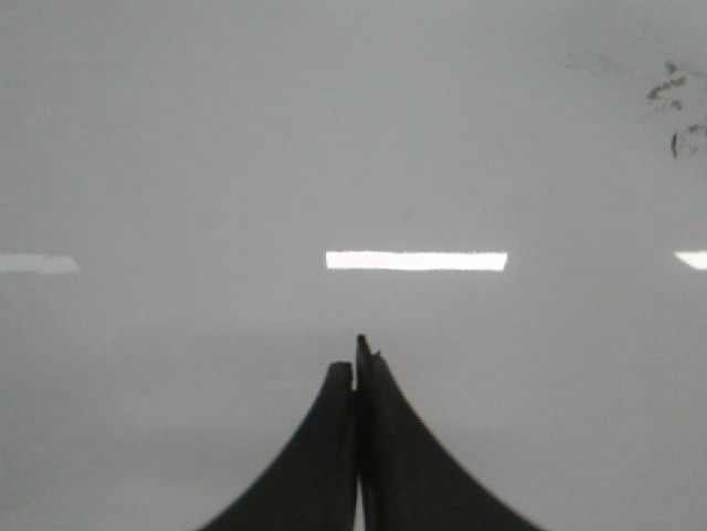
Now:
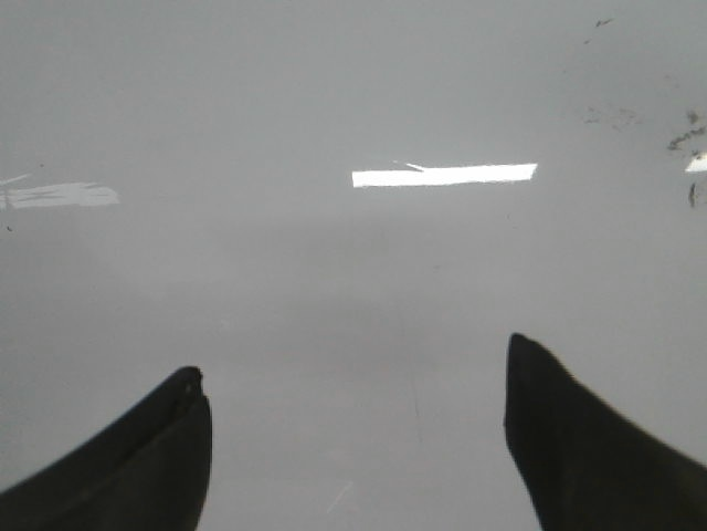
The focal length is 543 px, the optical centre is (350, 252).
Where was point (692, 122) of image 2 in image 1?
[670, 72]
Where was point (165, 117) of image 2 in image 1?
[126, 44]
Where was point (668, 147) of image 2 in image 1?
[648, 96]
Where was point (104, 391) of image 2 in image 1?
[20, 344]
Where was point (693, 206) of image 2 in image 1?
[676, 158]
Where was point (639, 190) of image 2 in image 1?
[620, 138]
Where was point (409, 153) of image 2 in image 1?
[382, 90]
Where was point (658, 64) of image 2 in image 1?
[635, 15]
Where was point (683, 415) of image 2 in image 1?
[676, 387]
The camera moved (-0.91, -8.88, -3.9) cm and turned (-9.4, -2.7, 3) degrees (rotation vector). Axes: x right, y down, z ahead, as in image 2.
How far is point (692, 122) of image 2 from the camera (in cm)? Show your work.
Match in image 1: (670, 72)
Lens distortion: small
Corrected for the turn = (670, 72) rotated by (9.4, 2.7, -3) degrees = (719, -61)
Disparity in y = -61 - 122 = -183 px
Pixels from centre = -61 - 252 = -313 px
Depth = (focal length * move down - pixels from centre * move ahead) / disparity = (543 * (-8.88) - (-313) * (-3.9)) / (-183) = (-4821.84 - 1220.7) / (-183) = -6042.54 / (-183) = 33.0 cm
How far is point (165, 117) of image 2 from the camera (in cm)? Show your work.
Match in image 1: (126, 44)
Lens distortion: small
Corrected for the turn = (126, 44) rotated by (9.4, 2.7, -3) degrees = (126, -48)
Disparity in y = -48 - 117 = -165 px
Pixels from centre = -48 - 252 = -300 px
Depth = (focal length * move down - pixels from centre * move ahead) / disparity = (543 * (-8.88) - (-300) * (-3.9)) / (-165) = (-4821.84 - 1170) / (-165) = -5991.84 / (-165) = 36.3 cm
